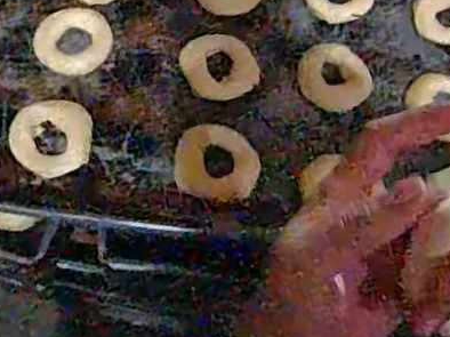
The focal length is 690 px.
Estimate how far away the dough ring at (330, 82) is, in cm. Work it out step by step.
Endpoints: (297, 78), (372, 78)
Physical span ≈ 7.7 cm
Span in the image = 372 - 297 = 75 px
Distance from the camera = focal length · physical span / span in the image = 690 · 7.7 / 75 = 70.8 cm
